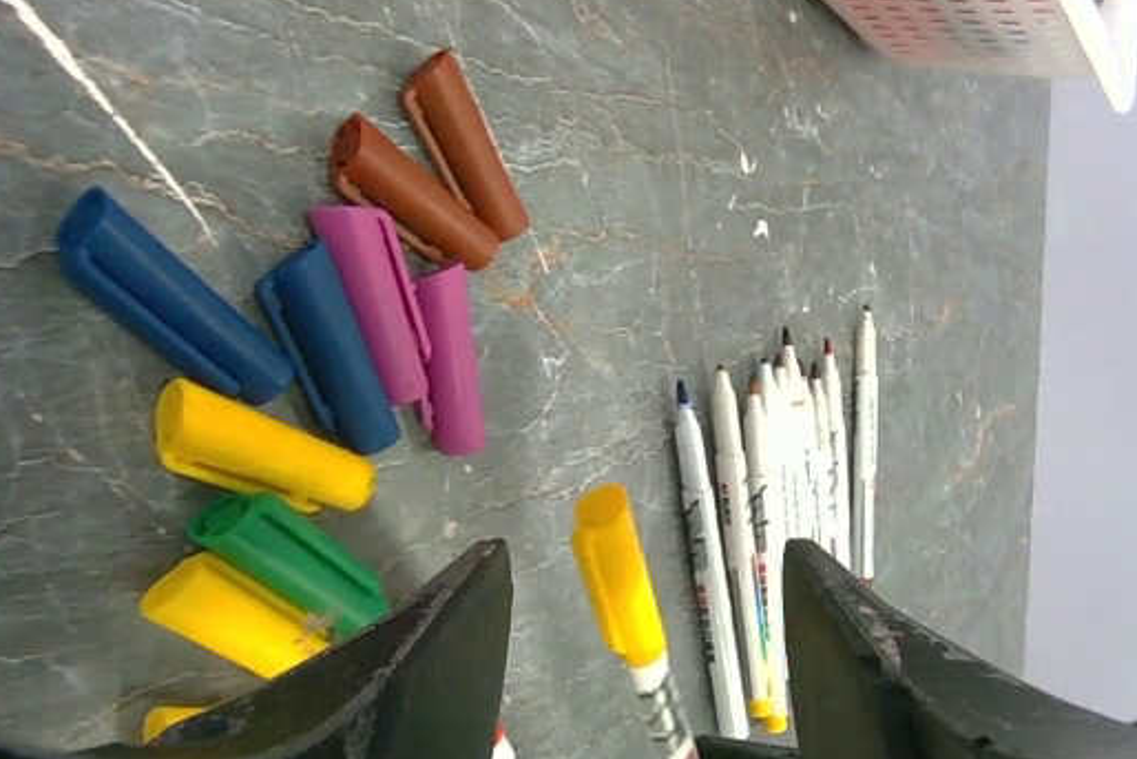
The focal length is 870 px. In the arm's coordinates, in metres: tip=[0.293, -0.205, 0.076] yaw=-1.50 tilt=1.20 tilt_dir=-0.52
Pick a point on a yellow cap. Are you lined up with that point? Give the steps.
Yellow cap: pixel (611, 563)
Where the gripper would land if lowered straight down: (394, 538)
Offset right in the picture ≈ 0.015 m
Offset up in the picture ≈ -0.003 m
Picture right, in the arm's axes = (cos(yaw), sin(yaw)) = (cos(-1.50), sin(-1.50)) = (0.071, -0.997)
Picture up, in the arm's axes = (-sin(yaw), cos(yaw)) = (0.997, 0.071)
Move = offset right × picture right + offset up × picture up = 0.015 × (0.071, -0.997) + (-0.003) × (0.997, 0.071) = (-0.002, -0.015) m
New position = tip + move = (0.293, -0.205) + (-0.002, -0.015) = (0.291, -0.220) m
Distance to move = √((-0.002)² + (-0.015)²) = 0.015 m
Lined up (within 0.02 m)? 0.015 < 0.02, so yes
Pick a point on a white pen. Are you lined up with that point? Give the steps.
White pen: pixel (735, 503)
Where the gripper would land if lowered straight down: (394, 538)
Offset right in the picture ≈ 0.134 m
Offset up in the picture ≈ 0.001 m
Picture right, in the arm's axes = (cos(yaw), sin(yaw)) = (cos(-1.50), sin(-1.50)) = (0.071, -0.997)
Picture up, in the arm's axes = (-sin(yaw), cos(yaw)) = (0.997, 0.071)
Move = offset right × picture right + offset up × picture up = 0.134 × (0.071, -0.997) + 0.001 × (0.997, 0.071) = (0.011, -0.134) m
New position = tip + move = (0.293, -0.205) + (0.011, -0.134) = (0.304, -0.339) m
Distance to move = √(0.011² + (-0.134)²) = 0.134 m
Lined up (within 0.02 m)? 0.134 ≥ 0.02, so no
